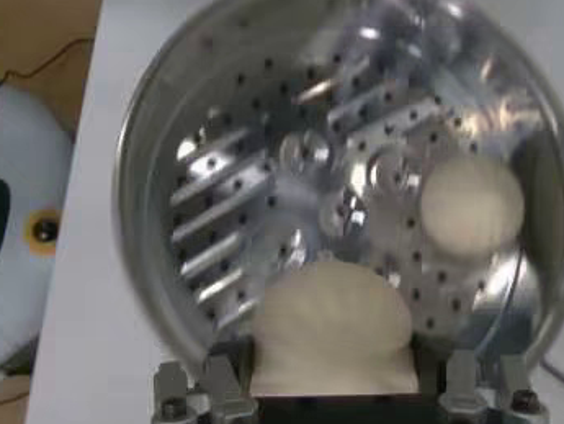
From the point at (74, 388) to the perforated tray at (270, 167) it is 28.4cm.
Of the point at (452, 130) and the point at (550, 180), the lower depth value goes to the point at (550, 180).
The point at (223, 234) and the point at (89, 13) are 118.2cm apart.
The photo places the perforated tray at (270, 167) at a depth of 40.7cm.
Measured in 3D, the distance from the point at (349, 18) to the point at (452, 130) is 11.8cm.
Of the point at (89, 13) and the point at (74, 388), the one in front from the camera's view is the point at (74, 388).
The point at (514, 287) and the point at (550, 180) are 7.9cm apart.
